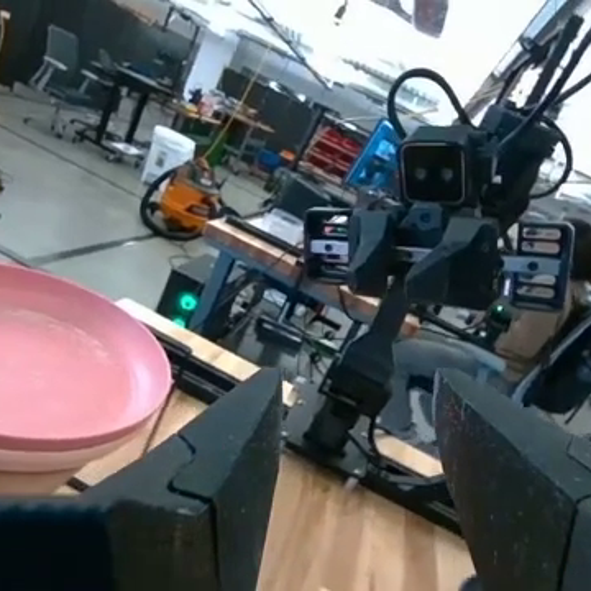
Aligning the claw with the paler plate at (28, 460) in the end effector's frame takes 16.7 centimeters to the left and 12.5 centimeters down.
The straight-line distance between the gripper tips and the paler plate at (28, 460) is 25.3 centimeters.
